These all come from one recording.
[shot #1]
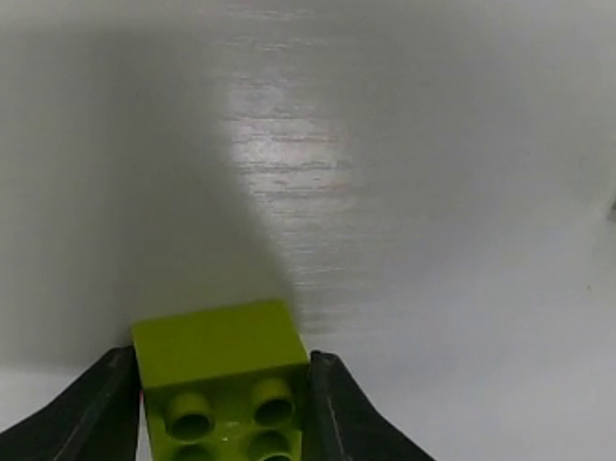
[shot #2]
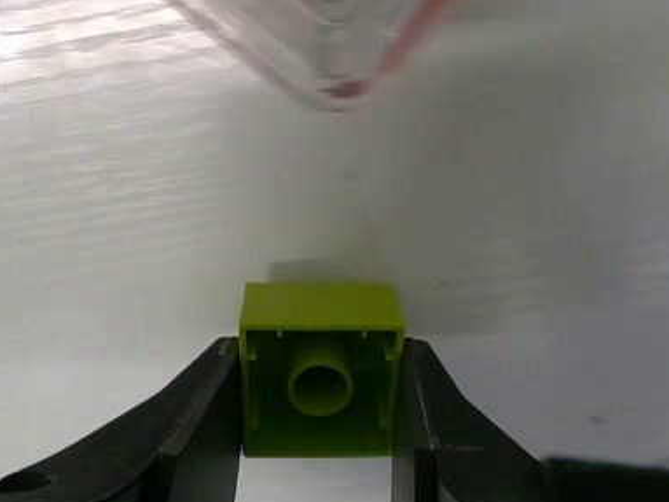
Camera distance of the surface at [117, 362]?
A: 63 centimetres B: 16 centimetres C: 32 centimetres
B
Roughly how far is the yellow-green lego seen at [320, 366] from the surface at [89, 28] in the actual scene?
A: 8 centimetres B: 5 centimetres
A
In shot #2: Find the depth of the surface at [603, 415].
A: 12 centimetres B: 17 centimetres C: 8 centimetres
B
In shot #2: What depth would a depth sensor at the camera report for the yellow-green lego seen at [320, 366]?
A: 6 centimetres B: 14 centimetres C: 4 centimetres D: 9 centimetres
B
